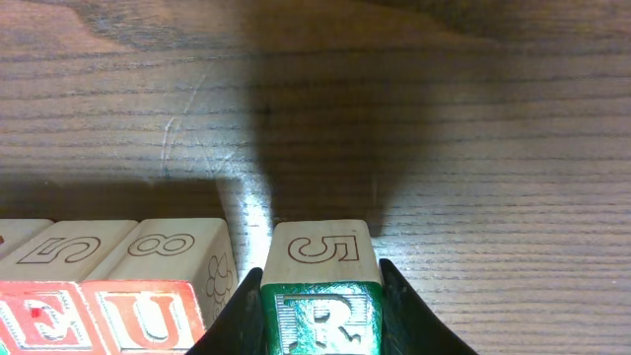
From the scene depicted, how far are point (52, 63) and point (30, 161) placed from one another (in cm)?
3.4

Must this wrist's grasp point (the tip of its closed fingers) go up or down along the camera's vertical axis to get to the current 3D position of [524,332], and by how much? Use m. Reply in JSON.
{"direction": "down", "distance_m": 0.025}

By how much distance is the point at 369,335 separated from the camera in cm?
8.0

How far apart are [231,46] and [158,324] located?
7.7 centimetres

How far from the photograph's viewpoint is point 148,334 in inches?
3.41

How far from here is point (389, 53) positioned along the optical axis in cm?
8.4

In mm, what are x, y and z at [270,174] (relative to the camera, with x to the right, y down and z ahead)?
(-13, -1, 99)

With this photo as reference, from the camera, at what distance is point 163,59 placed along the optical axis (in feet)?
0.285

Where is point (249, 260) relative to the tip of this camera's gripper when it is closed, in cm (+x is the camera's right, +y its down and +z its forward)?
(-2.2, -0.5, 1.8)

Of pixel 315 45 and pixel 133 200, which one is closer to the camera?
pixel 315 45

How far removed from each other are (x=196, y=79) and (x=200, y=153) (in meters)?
0.022

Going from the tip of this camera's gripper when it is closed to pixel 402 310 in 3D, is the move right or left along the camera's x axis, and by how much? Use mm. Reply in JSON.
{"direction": "right", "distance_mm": 19}

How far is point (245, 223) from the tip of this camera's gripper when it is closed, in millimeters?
31

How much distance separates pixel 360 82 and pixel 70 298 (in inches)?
3.76

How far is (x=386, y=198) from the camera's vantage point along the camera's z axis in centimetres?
10.1

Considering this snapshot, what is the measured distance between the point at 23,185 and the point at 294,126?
9.2 centimetres

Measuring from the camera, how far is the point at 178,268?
8.3cm

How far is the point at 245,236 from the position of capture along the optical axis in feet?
0.356

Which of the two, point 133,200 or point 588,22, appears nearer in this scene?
point 588,22

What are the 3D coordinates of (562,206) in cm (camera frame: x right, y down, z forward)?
(7.8, 1.0, 9.9)

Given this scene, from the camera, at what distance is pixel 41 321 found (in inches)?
3.40

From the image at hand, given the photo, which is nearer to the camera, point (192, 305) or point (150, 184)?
point (192, 305)

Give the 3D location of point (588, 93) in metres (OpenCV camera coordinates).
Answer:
(0.075, -0.022, 0.086)

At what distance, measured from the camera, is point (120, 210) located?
10.7 cm

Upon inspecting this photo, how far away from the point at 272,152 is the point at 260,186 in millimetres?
12
